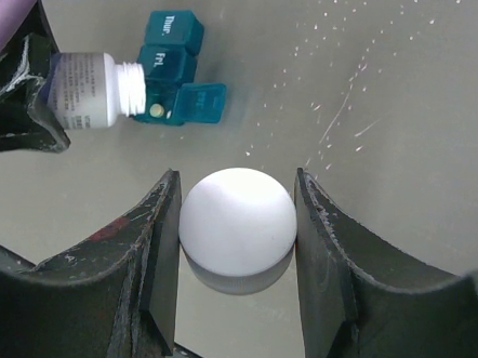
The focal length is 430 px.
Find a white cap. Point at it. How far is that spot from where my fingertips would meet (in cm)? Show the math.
Where the fingertips would meet: pixel (243, 181), depth ~ 14.9 cm
White cap: pixel (238, 223), depth ~ 13.3 cm
Ahead = object depth - fingertip depth = 13.3 - 14.9 = -1.6 cm
Right of the fingertips ~ -0.1 cm
Down from the fingertips ~ 1.1 cm
Straight-line distance = sqrt(ahead**2 + right**2 + down**2) = sqrt((-1.6)**2 + (-0.1)**2 + 1.1**2) = 1.9 cm
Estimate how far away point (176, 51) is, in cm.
31.3
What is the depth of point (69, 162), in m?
0.35
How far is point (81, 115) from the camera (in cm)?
26.5
